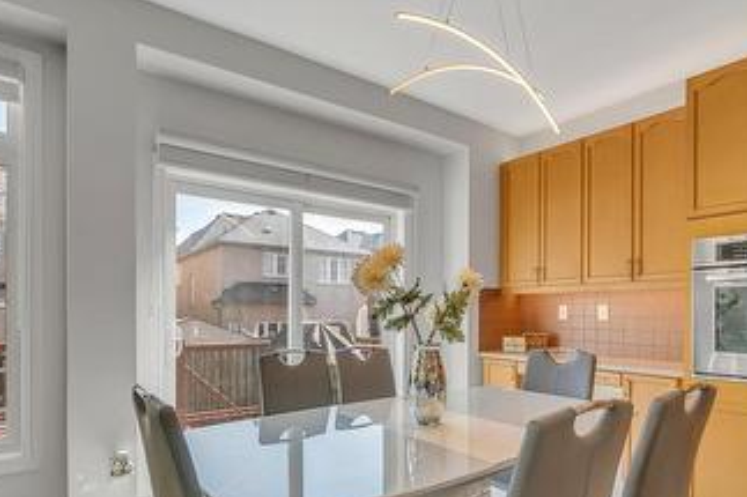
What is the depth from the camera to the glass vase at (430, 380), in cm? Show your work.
Edges: (428, 345), (428, 425)
Real span across the line of sight ≈ 28.7 cm
Apparent span = 425 - 345 = 80 px
Focal length ≈ 490 px
Depth = focal length × real span / apparent span = 490 × 28.7 / 80 = 175.8 cm
